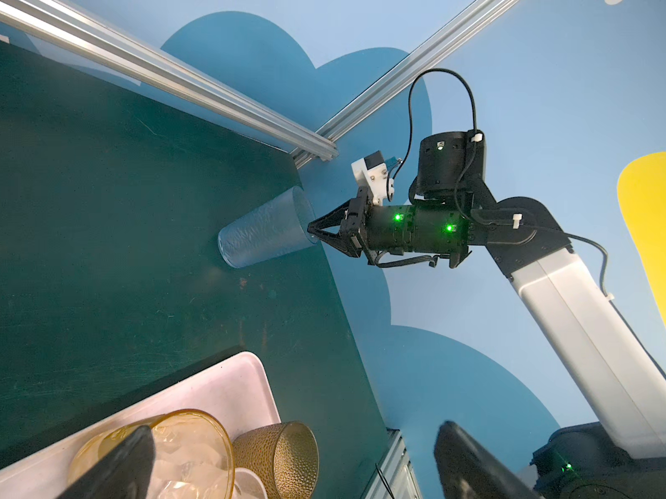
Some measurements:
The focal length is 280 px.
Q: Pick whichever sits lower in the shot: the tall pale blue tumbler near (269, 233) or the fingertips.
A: the fingertips
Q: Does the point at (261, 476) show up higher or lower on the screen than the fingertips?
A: lower
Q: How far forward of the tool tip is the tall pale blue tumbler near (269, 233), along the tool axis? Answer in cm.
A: 30.8 centimeters
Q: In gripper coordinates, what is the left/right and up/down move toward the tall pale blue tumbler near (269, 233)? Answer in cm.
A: left: 3.8 centimeters; down: 5.0 centimeters
